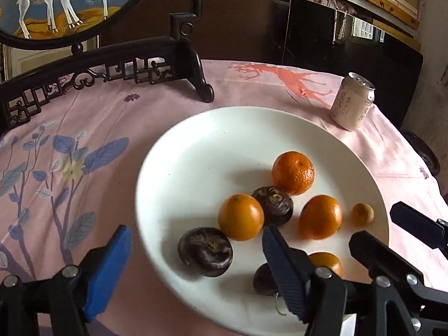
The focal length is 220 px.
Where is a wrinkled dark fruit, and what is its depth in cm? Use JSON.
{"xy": [205, 249], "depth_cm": 15.0}
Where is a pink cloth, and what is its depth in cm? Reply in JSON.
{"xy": [57, 193], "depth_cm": 21.1}
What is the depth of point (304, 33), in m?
0.78
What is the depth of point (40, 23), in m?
0.20
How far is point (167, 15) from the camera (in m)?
0.82
